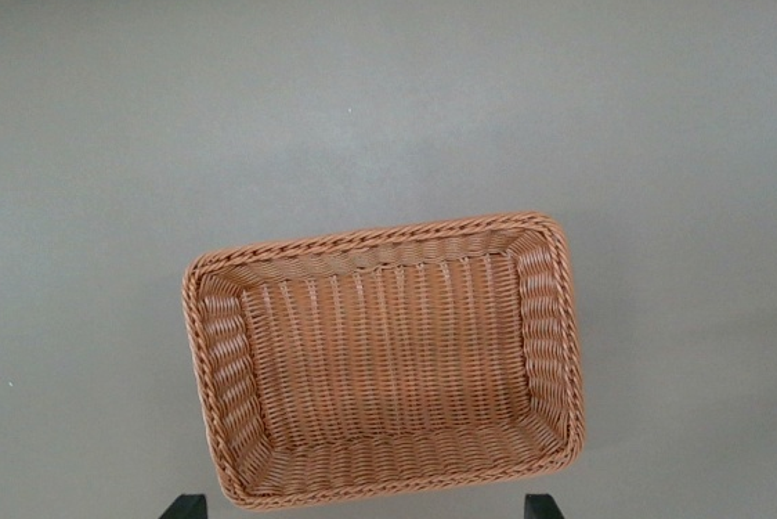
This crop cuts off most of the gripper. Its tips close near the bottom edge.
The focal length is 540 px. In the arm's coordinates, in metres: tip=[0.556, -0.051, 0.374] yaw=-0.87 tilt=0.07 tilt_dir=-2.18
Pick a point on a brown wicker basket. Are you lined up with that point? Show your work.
Brown wicker basket: at (219, 382)
Where the gripper would land: (384, 308)
Gap right in the picture ~ -0.153 m
Gap up in the picture ~ -0.058 m
Picture right, in the arm's axes = (cos(yaw), sin(yaw)) = (cos(-0.87), sin(-0.87)) = (0.645, -0.764)
Picture up, in the arm's axes = (-sin(yaw), cos(yaw)) = (0.764, 0.645)
Move = gap right * picture right + gap up * picture up = -0.153 * (0.645, -0.764) + (-0.058) * (0.764, 0.645) = (-0.143, 0.079) m
Target = tip + move = (0.556, -0.051) + (-0.143, 0.079) = (0.413, 0.028) m
Length of the move = sqrt((-0.143)**2 + 0.079**2) = 0.163 m
Lined up (within 0.02 m)? 0.163 >= 0.02, so no
